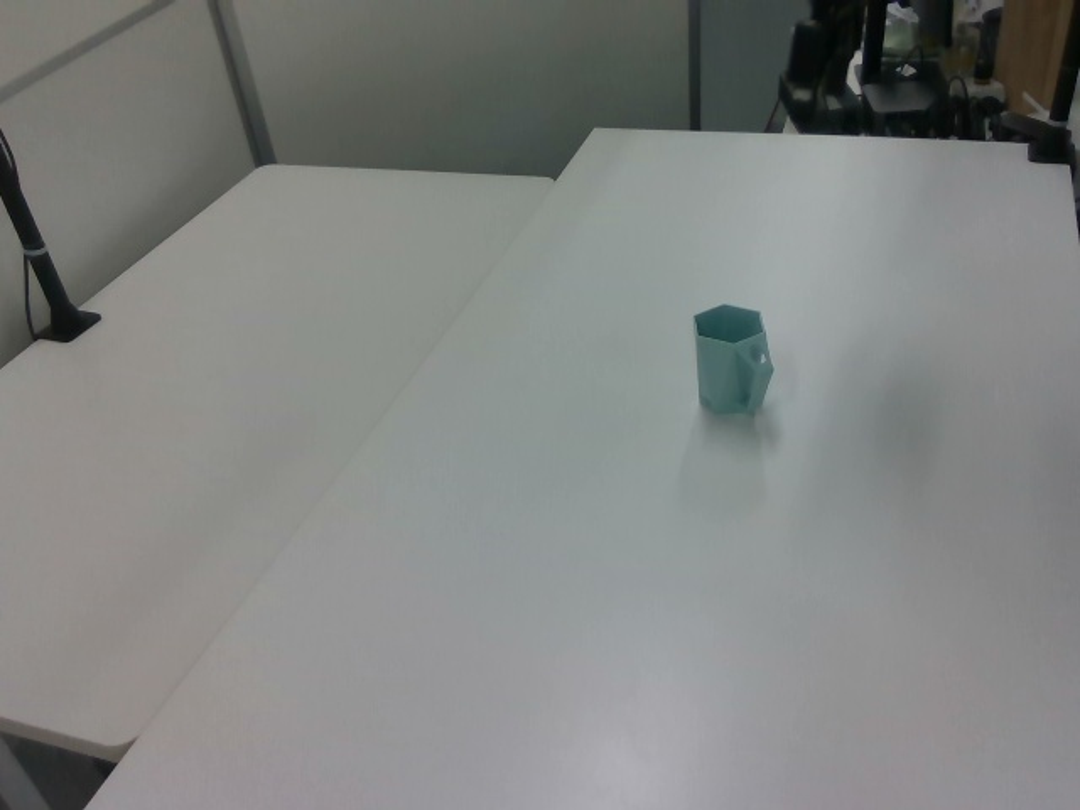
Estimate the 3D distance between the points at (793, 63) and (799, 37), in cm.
2.4
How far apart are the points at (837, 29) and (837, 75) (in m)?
0.093
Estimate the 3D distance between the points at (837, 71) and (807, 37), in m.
0.130
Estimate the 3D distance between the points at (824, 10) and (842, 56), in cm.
10.6
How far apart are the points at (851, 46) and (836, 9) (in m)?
0.075
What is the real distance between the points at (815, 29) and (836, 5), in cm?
3.7
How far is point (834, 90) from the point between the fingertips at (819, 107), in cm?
4.4
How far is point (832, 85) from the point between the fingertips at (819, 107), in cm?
4.5
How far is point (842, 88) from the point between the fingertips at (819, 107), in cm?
4.5
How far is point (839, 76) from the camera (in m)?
1.104
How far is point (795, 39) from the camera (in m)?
0.996
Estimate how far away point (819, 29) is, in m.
0.980
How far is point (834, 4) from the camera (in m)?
0.992
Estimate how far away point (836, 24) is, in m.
1.017
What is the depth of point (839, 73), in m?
1.103
